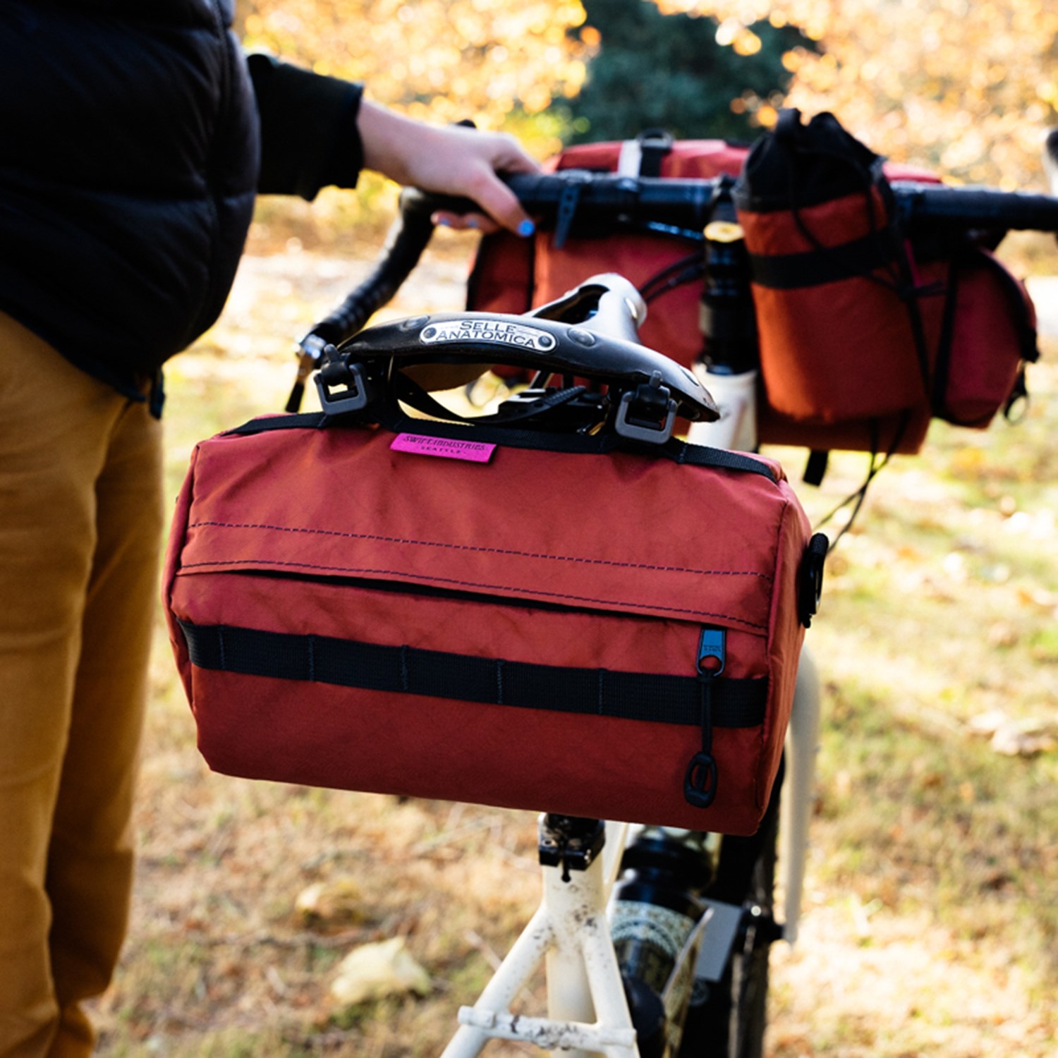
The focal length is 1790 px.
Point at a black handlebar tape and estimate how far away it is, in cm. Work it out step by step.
Position in the image: (381, 277)
Endpoints: (329, 342), (431, 211)
Apparent size = sqrt((431 - 329)^2 + (342 - 211)^2) = 166 px
True size ≈ 10.8 cm
Depth = focal length * true size / apparent size = 1790 * 10.8 / 166 = 116.5 cm
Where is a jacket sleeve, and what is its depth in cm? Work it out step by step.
Position in the image: (305, 129)
Endpoints: (283, 63), (324, 186)
Apparent size = sqrt((324 - 283)^2 + (186 - 63)^2) = 130 px
True size ≈ 8.8 cm
Depth = focal length * true size / apparent size = 1790 * 8.8 / 130 = 121.2 cm
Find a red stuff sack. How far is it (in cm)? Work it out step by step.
Position in the image: (492, 605)
Endpoints: (169, 558), (799, 647)
Apparent size = sqrt((799 - 169)^2 + (647 - 558)^2) = 636 px
True size ≈ 28.6 cm
Depth = focal length * true size / apparent size = 1790 * 28.6 / 636 = 80.5 cm
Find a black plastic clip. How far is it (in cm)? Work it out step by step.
Position in the image: (812, 578)
Endpoints: (804, 625), (819, 532)
Apparent size = sqrt((819 - 804)^2 + (625 - 532)^2) = 94 px
True size ≈ 4.3 cm
Depth = focal length * true size / apparent size = 1790 * 4.3 / 94 = 81.9 cm
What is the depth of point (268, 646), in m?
0.816
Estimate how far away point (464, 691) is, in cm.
79.9
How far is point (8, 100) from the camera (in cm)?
96.2
